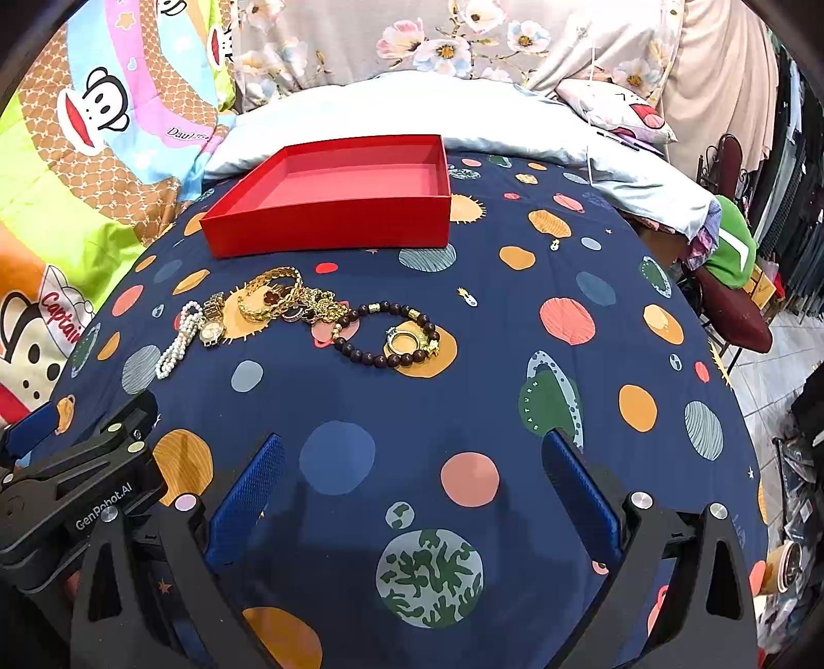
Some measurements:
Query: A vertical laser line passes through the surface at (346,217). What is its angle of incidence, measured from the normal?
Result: 88°
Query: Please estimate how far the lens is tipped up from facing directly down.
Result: 41°
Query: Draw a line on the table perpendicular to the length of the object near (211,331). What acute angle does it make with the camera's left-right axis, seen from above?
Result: 23°
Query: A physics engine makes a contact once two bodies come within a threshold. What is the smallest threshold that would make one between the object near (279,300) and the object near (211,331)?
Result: 0.6 inches
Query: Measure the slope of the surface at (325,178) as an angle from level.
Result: 1°
